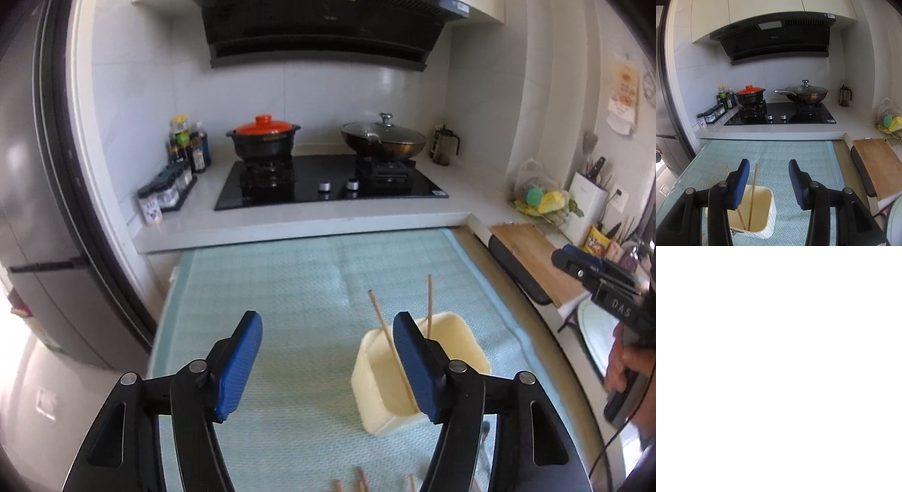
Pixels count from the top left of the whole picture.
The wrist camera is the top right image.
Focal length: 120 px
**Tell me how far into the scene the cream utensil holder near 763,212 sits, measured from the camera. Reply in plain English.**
The distance from the camera to the cream utensil holder near 763,212 is 22.9 centimeters.

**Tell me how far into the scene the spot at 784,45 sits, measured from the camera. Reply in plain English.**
The distance from the camera to the spot at 784,45 is 77.6 centimeters.

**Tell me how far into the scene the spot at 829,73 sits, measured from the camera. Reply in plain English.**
The distance from the camera to the spot at 829,73 is 94.3 centimeters.

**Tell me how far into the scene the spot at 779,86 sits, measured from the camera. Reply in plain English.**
The distance from the camera to the spot at 779,86 is 106.2 centimeters.

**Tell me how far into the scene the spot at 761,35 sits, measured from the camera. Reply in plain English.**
The distance from the camera to the spot at 761,35 is 70.0 centimeters.

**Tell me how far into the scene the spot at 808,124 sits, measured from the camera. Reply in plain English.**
The distance from the camera to the spot at 808,124 is 66.5 centimeters.

